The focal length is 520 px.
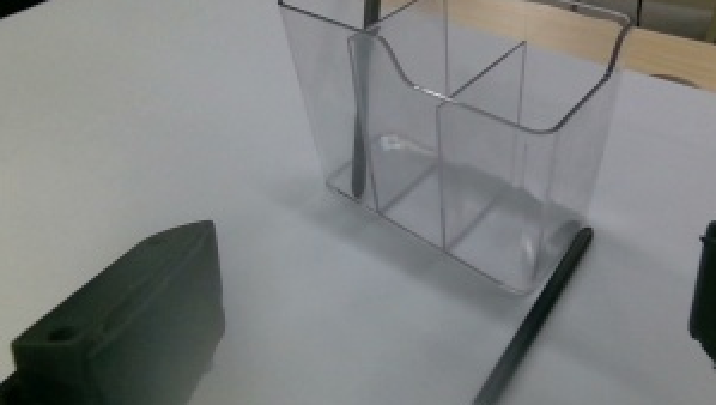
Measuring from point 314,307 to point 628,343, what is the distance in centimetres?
12.7

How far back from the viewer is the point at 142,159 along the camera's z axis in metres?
0.324

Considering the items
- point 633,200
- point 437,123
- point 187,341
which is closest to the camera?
point 187,341

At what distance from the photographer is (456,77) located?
0.244 meters

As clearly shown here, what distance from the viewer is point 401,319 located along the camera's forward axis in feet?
0.702

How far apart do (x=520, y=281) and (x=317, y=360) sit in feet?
0.289

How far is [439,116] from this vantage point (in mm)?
182

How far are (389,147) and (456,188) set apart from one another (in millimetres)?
35

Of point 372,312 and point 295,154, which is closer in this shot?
point 372,312

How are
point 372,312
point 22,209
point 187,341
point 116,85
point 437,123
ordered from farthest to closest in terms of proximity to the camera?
point 116,85, point 22,209, point 372,312, point 437,123, point 187,341

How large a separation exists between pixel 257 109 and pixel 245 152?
45 mm

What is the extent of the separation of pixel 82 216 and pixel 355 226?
5.91 inches

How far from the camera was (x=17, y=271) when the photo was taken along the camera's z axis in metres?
0.269

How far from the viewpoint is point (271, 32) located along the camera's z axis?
0.424 meters

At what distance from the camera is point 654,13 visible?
4.327 ft

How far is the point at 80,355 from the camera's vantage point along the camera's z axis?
0.058m

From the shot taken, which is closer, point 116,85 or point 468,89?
point 468,89

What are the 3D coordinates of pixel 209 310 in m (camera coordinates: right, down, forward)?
(-0.023, 0.017, 0.085)

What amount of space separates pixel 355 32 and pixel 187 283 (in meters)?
0.134

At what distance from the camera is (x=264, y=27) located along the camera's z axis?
43.3 centimetres

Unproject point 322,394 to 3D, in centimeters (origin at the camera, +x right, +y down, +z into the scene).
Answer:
(-1.3, 7.2, 19.6)

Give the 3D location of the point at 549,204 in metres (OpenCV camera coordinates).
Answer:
(0.068, 0.001, 0.178)

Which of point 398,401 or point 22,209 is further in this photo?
point 22,209
